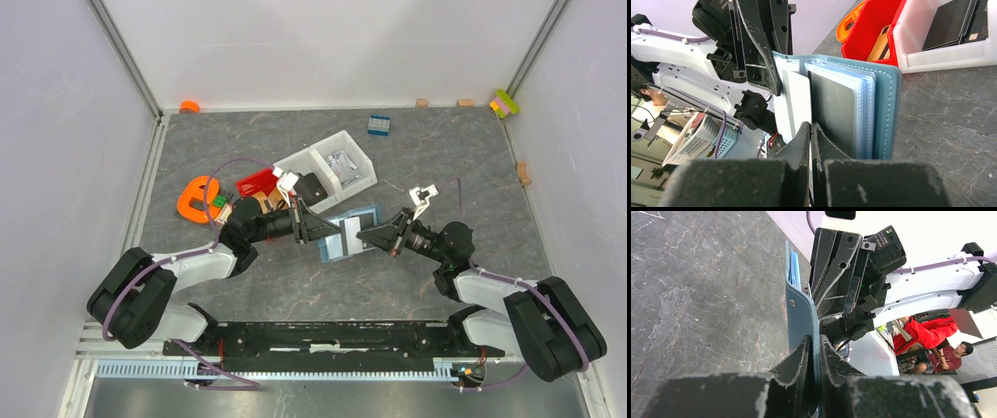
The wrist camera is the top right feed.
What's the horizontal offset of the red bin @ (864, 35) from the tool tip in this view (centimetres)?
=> Around 11.4 cm to the right.
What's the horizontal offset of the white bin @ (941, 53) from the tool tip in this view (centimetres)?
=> Around 17.3 cm to the right.
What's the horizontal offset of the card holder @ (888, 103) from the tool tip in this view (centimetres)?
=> Around 3.8 cm to the right.
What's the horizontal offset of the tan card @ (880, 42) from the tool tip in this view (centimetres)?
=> Around 15.1 cm to the right.
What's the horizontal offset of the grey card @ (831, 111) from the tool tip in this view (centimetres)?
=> Around 1.4 cm to the right.
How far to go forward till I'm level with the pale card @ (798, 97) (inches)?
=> About 0.6 in along the axis.
